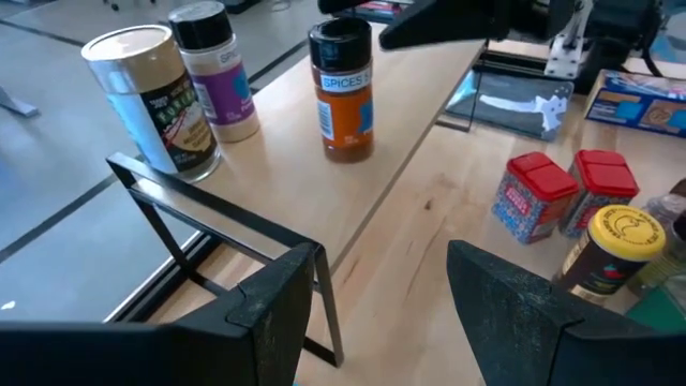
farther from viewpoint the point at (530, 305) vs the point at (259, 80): The point at (259, 80).
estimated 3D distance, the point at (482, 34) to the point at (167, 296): 39.1 cm.
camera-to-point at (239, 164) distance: 30.8 cm.
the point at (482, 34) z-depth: 21.6 cm.
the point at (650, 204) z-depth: 36.6 cm.
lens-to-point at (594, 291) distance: 31.1 cm.
